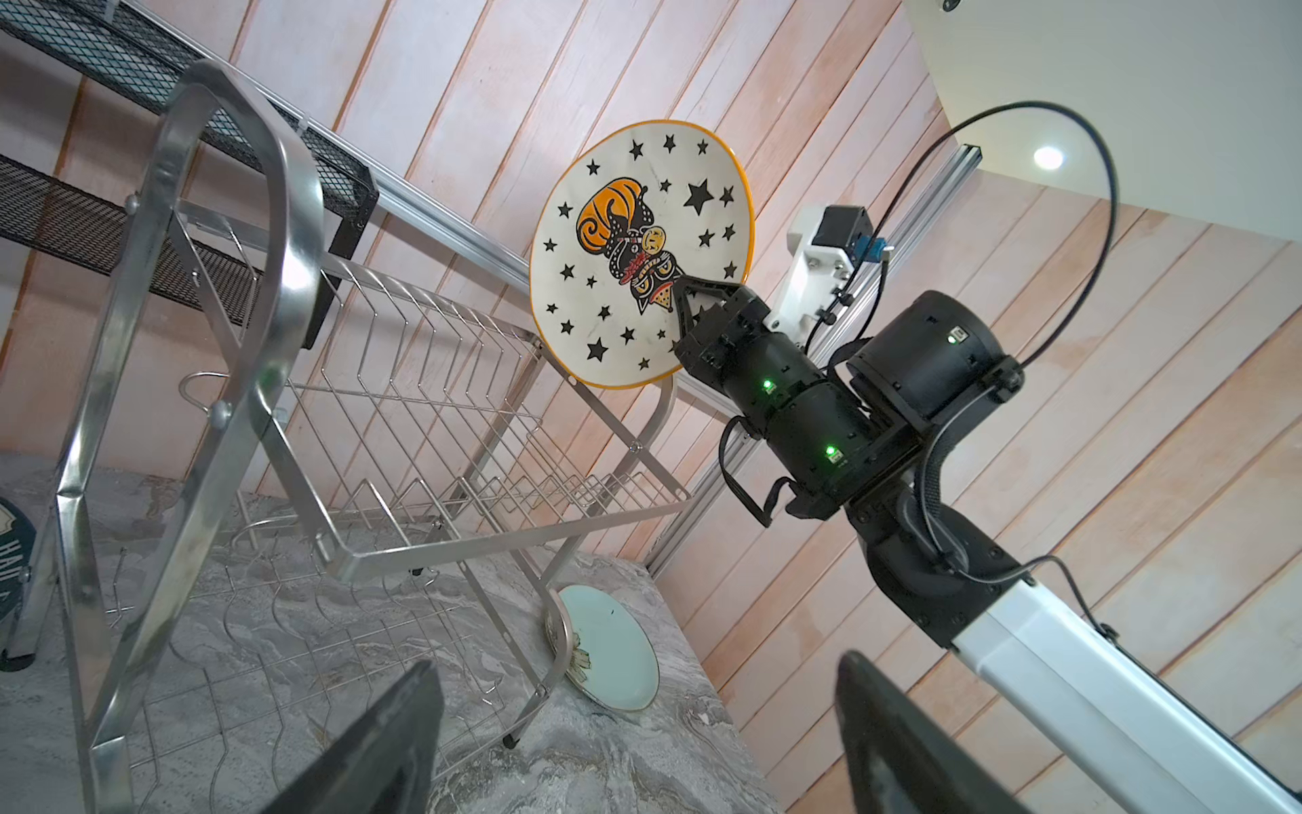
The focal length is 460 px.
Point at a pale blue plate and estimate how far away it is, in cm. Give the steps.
Pixel: (612, 671)
Edges: (605, 593), (616, 709)
Size in the image = sqrt((616 - 605)^2 + (709 - 593)^2) = 117 px
Actual size: about 16.4 cm
Distance = focal length * actual size / size in the image = 460 * 16.4 / 117 = 64.5 cm
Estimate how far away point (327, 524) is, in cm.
15.1
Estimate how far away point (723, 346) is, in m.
0.292
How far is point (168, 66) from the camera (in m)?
0.283
